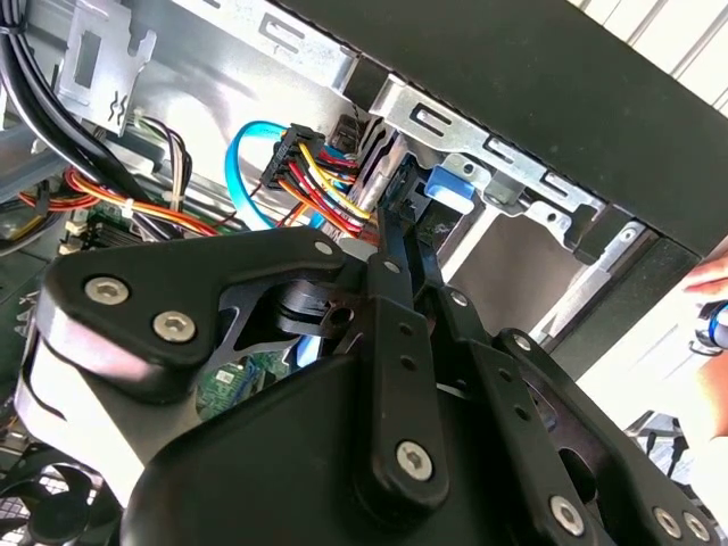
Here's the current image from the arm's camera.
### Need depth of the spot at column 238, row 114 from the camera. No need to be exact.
roughly 0.29 m

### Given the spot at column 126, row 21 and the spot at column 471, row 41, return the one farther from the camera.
the spot at column 126, row 21

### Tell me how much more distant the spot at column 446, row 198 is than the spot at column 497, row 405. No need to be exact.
roughly 0.07 m

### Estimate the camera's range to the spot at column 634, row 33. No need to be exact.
roughly 0.27 m

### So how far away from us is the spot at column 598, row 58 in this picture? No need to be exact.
roughly 0.12 m

